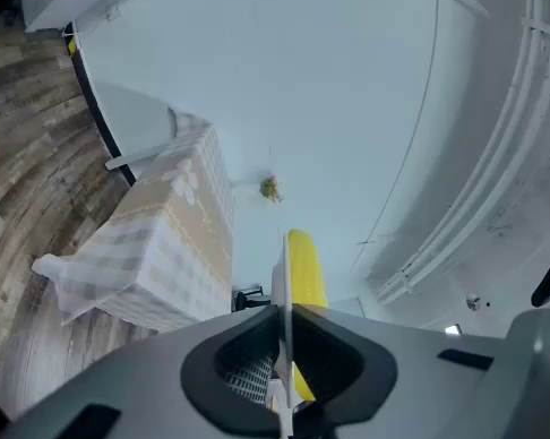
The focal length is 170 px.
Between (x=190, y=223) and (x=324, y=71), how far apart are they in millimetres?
996

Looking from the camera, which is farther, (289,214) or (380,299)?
(380,299)

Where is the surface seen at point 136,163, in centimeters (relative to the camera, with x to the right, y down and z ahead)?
(-90.1, -36.8, 92.1)

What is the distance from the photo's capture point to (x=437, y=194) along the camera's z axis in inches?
59.60

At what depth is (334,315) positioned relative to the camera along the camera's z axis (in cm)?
8.5

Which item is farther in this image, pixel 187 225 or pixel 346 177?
pixel 346 177

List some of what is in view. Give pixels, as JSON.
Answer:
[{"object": "corn", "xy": [308, 266]}, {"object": "plate", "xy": [282, 278]}]

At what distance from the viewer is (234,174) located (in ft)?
3.761

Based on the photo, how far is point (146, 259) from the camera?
294 mm

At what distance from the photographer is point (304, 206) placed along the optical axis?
1.430 metres

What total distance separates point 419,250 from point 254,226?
1.950 meters

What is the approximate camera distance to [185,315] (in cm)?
40.8

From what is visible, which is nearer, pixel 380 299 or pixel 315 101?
pixel 315 101

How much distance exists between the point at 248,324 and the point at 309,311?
0.118 feet

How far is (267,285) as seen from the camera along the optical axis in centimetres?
249.0

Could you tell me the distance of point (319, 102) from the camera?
0.862 meters

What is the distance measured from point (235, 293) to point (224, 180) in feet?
6.818

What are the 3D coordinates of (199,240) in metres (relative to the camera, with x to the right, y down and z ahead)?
(-0.267, 0.073, 0.578)
